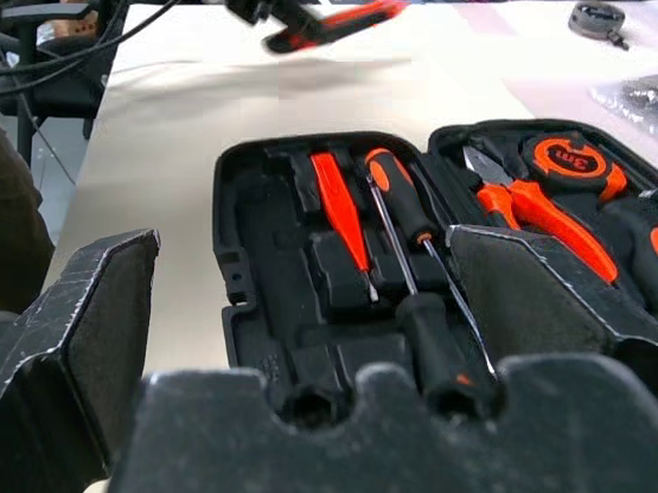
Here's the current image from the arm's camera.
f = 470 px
### Quick one: is the screwdriver handle @ [388, 172] under 1.6 in wide?
Yep.

### If I'm looking through this camera, how far away is the screwdriver handle @ [388, 172] (inches)? No need to be exact.
12 in.

### distance from camera to the orange-and-black utility knife @ [509, 199] (inches)? No need to be exact.
11 in.

